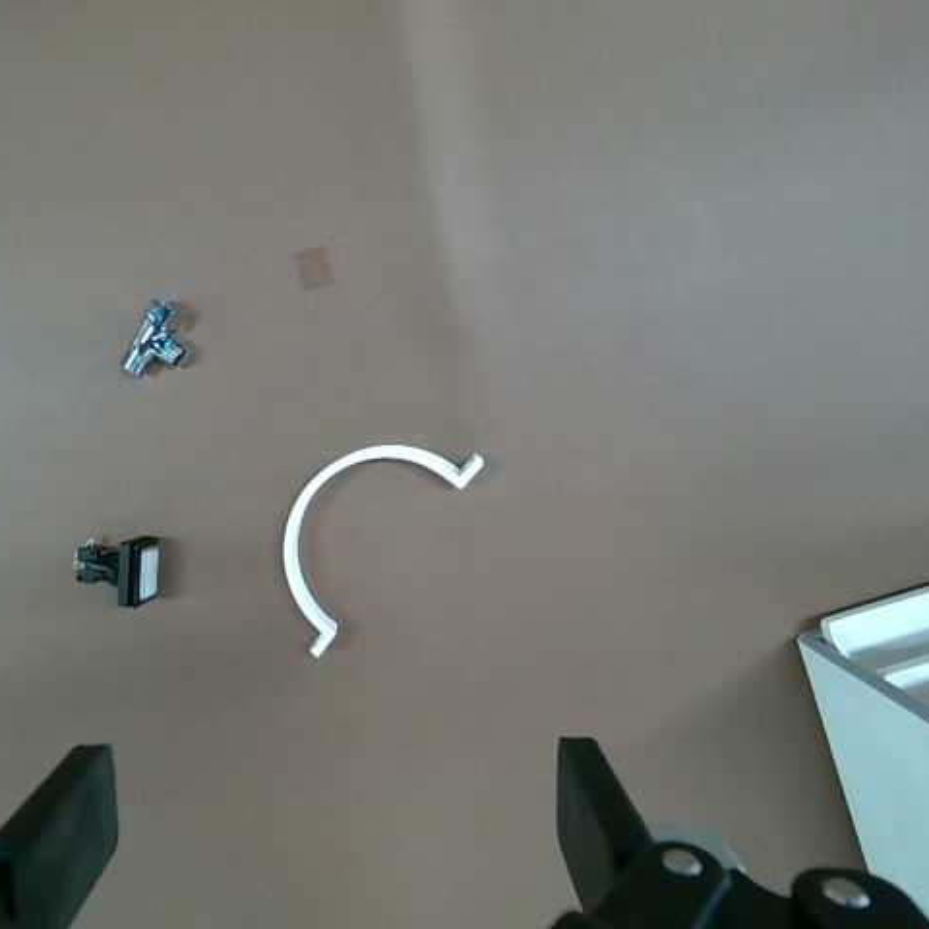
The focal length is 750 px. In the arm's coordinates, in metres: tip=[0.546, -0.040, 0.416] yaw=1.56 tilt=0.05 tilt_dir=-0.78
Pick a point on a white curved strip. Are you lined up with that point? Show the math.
White curved strip: pixel (384, 453)
Spot straight below the gripper: (394, 483)
Error right in the picture: about -0.007 m
Error up in the picture: about 0.024 m
Picture right, in the arm's axes = (cos(yaw), sin(yaw)) = (cos(1.56), sin(1.56)) = (0.011, 1.000)
Picture up, in the arm's axes = (-sin(yaw), cos(yaw)) = (-1.000, 0.011)
Move = error right * picture right + error up * picture up = -0.007 * (0.011, 1.000) + 0.024 * (-1.000, 0.011) = (-0.024, -0.007) m
Goal = tip + move = (0.546, -0.040) + (-0.024, -0.007) = (0.522, -0.047) m
Distance to move = sqrt((-0.024)^2 + (-0.007)^2) = 0.025 m
Lined up (within 0.02 m)? 0.025 >= 0.02, so no
